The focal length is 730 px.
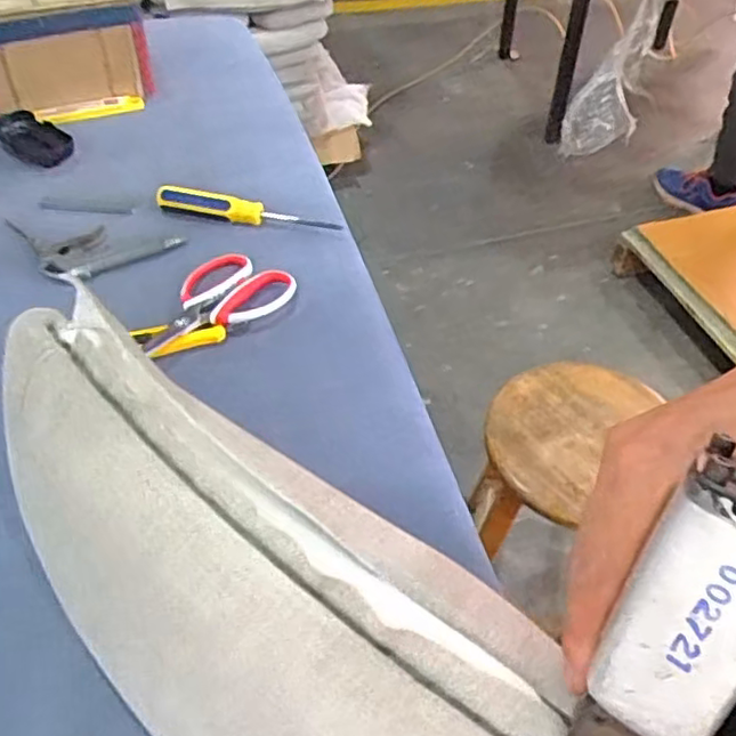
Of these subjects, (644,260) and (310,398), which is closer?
(310,398)

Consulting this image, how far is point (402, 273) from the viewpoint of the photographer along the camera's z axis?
1932 millimetres

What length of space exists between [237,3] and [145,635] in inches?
68.84

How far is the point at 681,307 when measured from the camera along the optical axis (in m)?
1.772

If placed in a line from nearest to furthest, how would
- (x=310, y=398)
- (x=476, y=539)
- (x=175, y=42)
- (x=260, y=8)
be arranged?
(x=476, y=539), (x=310, y=398), (x=175, y=42), (x=260, y=8)

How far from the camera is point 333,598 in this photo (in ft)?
0.987

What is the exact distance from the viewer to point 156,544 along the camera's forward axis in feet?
1.062

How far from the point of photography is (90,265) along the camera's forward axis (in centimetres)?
72.8

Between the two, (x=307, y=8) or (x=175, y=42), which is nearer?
(x=175, y=42)

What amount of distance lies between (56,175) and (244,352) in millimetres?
374

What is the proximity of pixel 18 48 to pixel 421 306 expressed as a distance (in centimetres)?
116.5

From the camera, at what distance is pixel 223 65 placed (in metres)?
1.007

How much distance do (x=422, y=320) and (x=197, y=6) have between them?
0.965 metres

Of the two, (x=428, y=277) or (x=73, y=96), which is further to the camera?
(x=428, y=277)

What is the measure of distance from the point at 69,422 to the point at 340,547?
0.151 meters

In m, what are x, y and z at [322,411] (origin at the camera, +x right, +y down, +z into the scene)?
(-0.039, 0.037, 0.623)

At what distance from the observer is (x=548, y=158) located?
7.584 ft

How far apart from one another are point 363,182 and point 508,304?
688mm

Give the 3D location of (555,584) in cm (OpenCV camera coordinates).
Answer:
(33.6, 38.9, 131.4)

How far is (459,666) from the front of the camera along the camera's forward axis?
0.921 feet

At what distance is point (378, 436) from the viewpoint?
613 mm

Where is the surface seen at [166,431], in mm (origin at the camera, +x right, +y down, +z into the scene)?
(-94, 30, 341)

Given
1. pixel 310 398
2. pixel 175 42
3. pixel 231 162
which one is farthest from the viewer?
pixel 175 42
